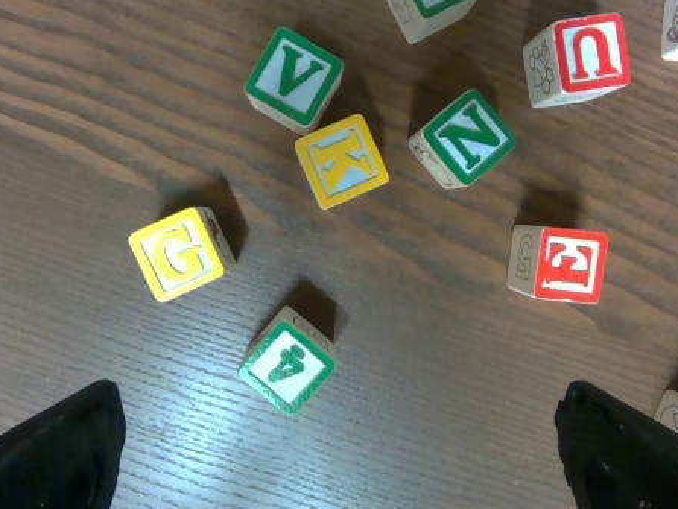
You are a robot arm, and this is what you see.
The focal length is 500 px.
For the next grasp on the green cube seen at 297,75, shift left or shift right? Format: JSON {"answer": "left"}
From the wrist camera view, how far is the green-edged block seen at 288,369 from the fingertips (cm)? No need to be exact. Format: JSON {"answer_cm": 11}
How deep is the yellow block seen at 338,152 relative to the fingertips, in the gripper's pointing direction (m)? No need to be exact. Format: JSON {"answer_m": 0.12}
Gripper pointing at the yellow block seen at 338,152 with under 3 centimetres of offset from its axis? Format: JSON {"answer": true}
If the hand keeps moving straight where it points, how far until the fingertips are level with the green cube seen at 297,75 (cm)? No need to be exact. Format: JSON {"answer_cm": 13}
